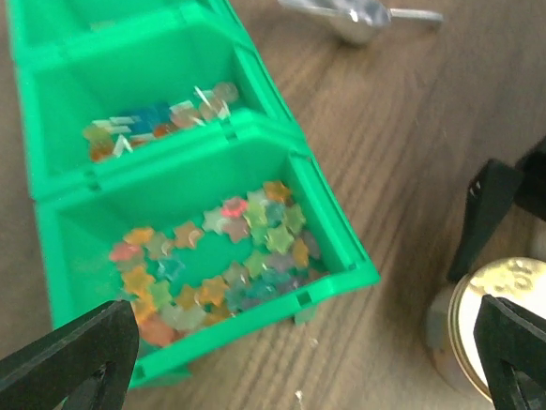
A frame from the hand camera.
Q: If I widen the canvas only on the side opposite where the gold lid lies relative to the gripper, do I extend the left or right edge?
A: left
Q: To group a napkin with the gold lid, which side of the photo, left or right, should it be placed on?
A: right
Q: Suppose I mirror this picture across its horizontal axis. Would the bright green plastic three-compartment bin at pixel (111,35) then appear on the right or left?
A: left
